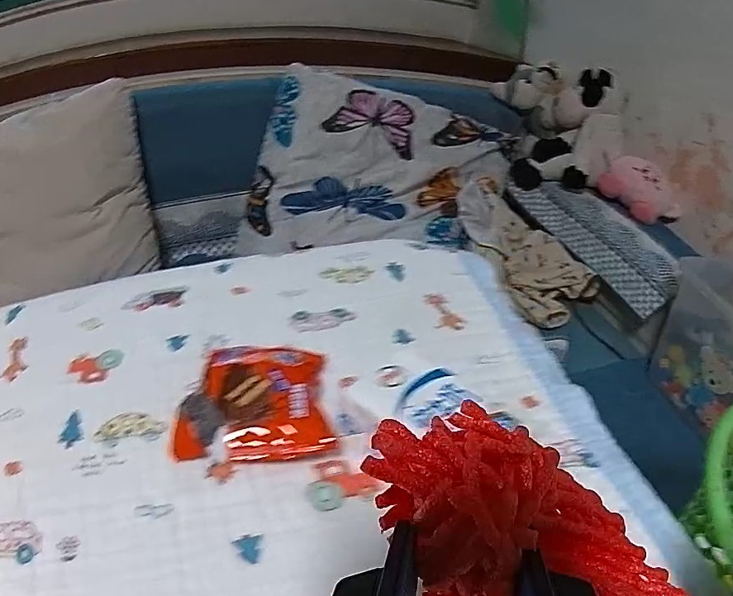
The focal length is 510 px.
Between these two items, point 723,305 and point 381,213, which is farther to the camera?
point 381,213

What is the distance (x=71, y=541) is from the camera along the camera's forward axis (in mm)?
233

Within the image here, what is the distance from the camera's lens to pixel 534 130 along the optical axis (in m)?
1.285

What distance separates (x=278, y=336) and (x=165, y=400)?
104mm

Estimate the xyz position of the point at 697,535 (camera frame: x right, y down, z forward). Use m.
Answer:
(0.229, 0.158, 0.271)

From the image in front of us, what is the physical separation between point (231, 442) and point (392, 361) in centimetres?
14.5

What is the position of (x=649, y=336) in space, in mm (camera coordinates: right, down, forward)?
(561, 58, 906)

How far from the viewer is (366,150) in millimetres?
1082

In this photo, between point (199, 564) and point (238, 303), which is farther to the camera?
point (238, 303)

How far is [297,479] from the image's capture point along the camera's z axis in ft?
0.938

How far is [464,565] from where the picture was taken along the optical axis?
0.103m

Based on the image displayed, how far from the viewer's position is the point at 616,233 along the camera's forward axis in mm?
1025

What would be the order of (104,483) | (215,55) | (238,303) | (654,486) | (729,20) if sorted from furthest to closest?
1. (215,55)
2. (729,20)
3. (654,486)
4. (238,303)
5. (104,483)

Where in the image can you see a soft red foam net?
(502,515)

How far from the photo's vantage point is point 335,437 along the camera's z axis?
0.293m

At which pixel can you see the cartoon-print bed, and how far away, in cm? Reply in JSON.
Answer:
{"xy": [47, 508], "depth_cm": 24.7}

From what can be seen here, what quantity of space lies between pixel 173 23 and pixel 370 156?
100.4 centimetres

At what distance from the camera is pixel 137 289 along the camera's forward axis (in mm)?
435

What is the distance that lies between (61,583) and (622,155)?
4.306 feet
